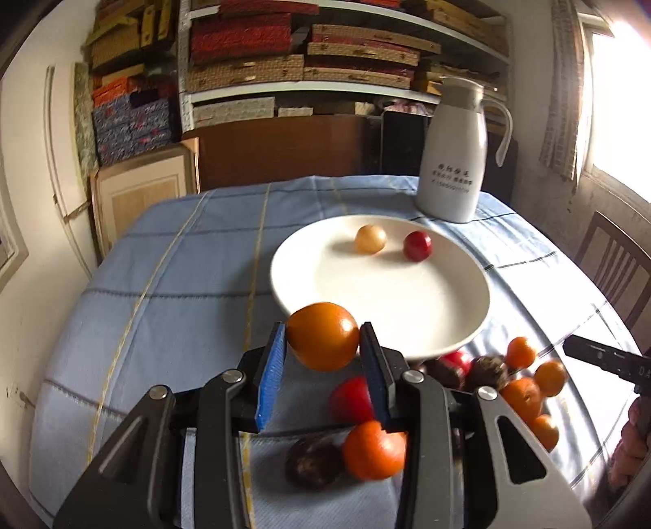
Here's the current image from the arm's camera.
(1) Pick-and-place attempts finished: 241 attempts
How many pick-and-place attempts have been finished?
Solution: 241 attempts
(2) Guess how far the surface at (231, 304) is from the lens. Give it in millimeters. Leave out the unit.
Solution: 271
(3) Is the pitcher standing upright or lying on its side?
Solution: The pitcher is standing upright.
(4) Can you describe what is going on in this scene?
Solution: A black gripper reaches over a table covered with a blue cloth, with an orange fruit or tomato between its jaws. Two small round items sit on a white plate, and more red, orange and dark ones lie on the cloth. Behind the table are a tall pitcher, a wooden chair and shelves stacked with boxes.
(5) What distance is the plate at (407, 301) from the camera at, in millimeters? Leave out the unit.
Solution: 270
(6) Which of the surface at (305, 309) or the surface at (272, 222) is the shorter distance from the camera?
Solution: surface at (305, 309)
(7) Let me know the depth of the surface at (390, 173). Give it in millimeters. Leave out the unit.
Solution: 1128
